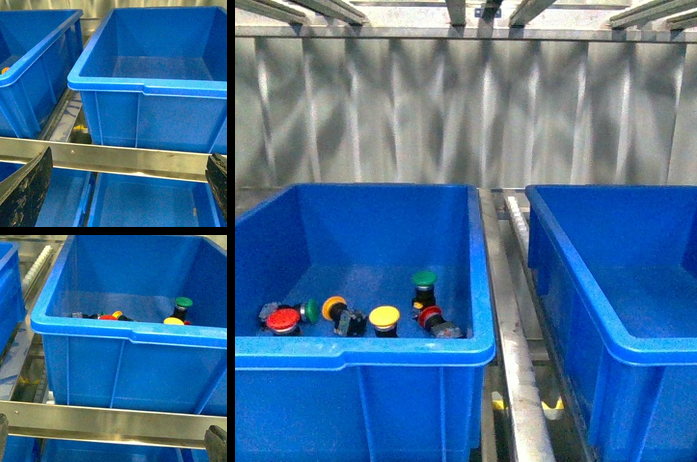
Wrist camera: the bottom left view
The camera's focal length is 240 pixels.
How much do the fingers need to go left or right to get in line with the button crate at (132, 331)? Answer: 4.6cm right, more or less.
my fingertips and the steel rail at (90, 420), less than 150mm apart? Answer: Nope.
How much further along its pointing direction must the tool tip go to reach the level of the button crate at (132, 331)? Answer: Approximately 17.9cm.
